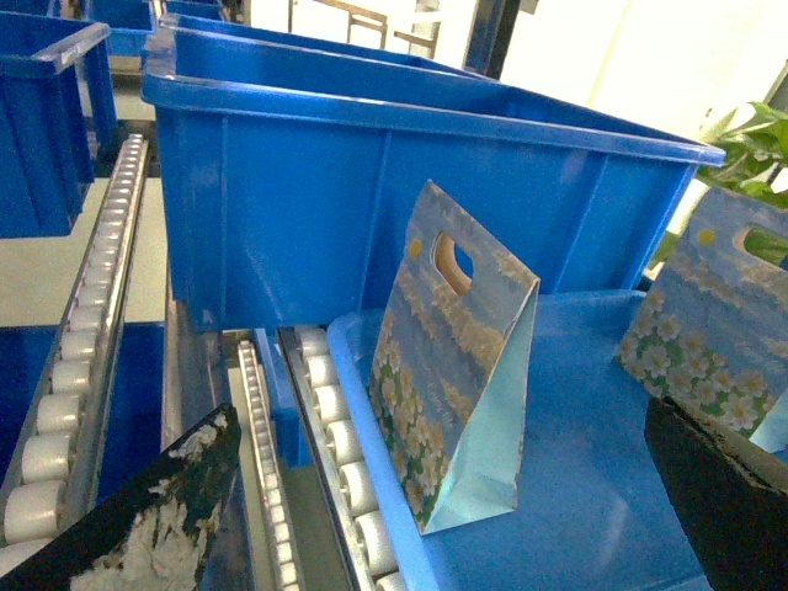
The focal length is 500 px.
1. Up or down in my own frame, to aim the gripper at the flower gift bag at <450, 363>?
down
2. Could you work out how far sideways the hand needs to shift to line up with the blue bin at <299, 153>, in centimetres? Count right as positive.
-7.2
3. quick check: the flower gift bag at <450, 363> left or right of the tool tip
right
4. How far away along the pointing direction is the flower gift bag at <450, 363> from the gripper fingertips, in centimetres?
11.8
